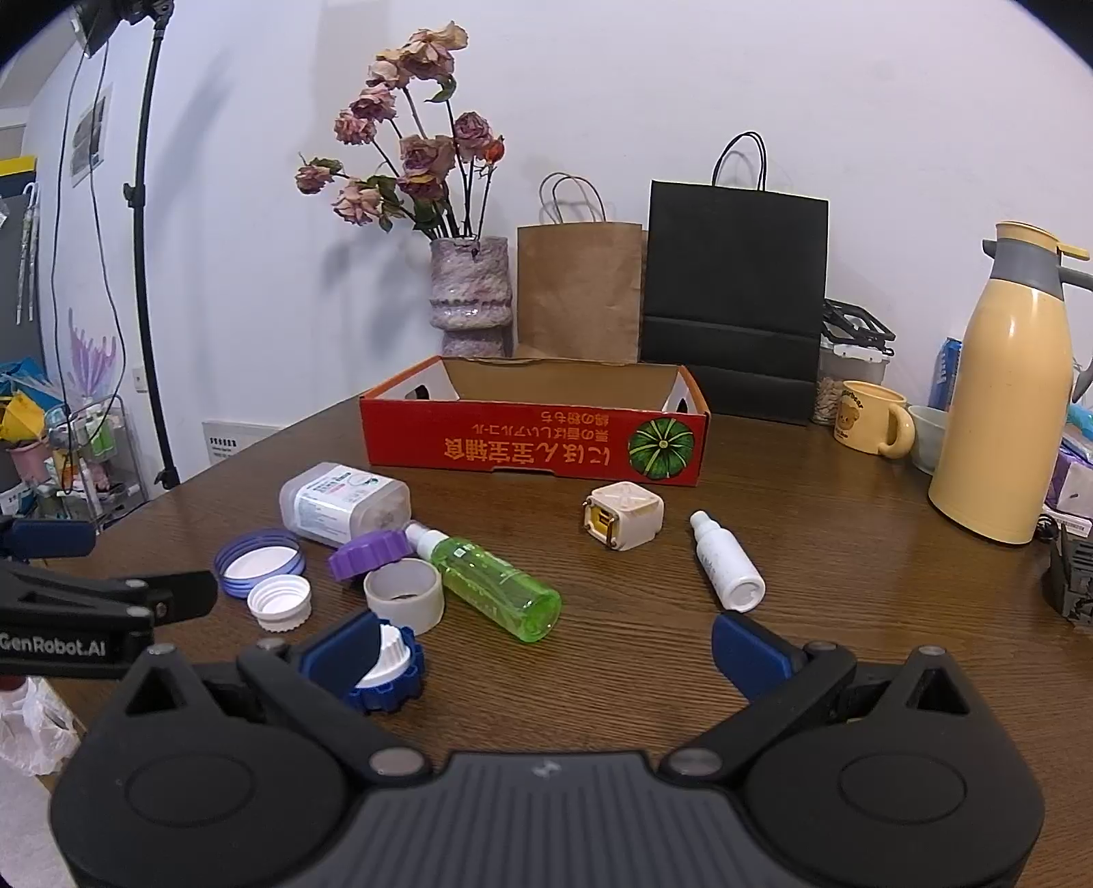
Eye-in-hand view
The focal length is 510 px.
**Measured from the camera's view, what's the offset of the red cardboard box seen at 537,414 from the green bottle seen at 514,599 in left/right, up/down and forward/back? I need it in cm. Use signs: + is right and up and forward. Format: JSON**
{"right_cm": 0.8, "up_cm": 12.5, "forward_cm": 18.2}

**To bring the green bottle seen at 514,599 to the white spray bottle seen at 738,584, should the robot move it toward the left or the right side of the image? Format: JSON**
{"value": "right"}

**In the robot's view, is the white spray bottle seen at 738,584 wider than 5.5 centimeters? Format: JSON**
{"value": false}

**Imagine the robot picked up the red cardboard box seen at 537,414 and placed it at the white spray bottle seen at 738,584. Would it have moved the object closer to the camera or farther from the camera? Format: JSON**
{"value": "closer"}

